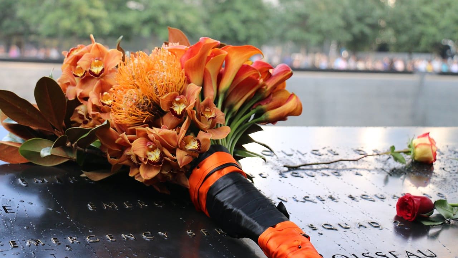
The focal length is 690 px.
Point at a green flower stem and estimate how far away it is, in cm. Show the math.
Position in the image: (345, 159)
Endpoints: (284, 167), (409, 149)
Size in the image = √((409 - 284)² + (167 - 149)²) = 126 px
Actual size ≈ 24.9 cm
Depth = focal length · actual size / size in the image = 690 · 24.9 / 126 = 136.4 cm
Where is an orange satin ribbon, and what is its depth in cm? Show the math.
Position in the image: (205, 184)
Endpoints: (191, 200), (227, 153)
Size in the image = √((227 - 191)² + (200 - 153)²) = 59 px
Actual size ≈ 8.2 cm
Depth = focal length · actual size / size in the image = 690 · 8.2 / 59 = 95.9 cm
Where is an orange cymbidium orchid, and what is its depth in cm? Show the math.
Position in the image: (191, 144)
Endpoints: (180, 167), (199, 130)
Size in the image = √((199 - 180)² + (167 - 130)²) = 42 px
Actual size ≈ 5.6 cm
Depth = focal length · actual size / size in the image = 690 · 5.6 / 42 = 92.0 cm
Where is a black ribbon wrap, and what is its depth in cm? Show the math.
Position in the image: (240, 204)
Endpoints: (196, 158), (266, 229)
Size in the image = √((266 - 196)² + (229 - 158)²) = 100 px
Actual size ≈ 12.9 cm
Depth = focal length · actual size / size in the image = 690 · 12.9 / 100 = 89.0 cm
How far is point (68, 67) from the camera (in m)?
1.10
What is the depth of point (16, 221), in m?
0.93
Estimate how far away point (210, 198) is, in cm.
93.3
